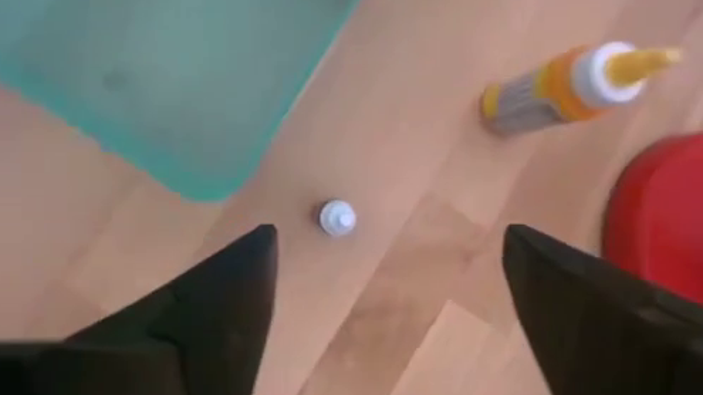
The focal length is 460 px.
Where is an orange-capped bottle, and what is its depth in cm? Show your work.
Location: (567, 85)
Edge pixels: (567, 53), (595, 117)
Span in the image = sqrt((595 - 567)^2 + (117 - 53)^2) = 70 px
True span: about 3.3 cm
Distance from the camera = focal length * true span / span in the image = 460 * 3.3 / 70 = 21.7 cm
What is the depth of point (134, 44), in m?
0.25
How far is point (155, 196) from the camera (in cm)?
25.4
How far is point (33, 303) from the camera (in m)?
0.24
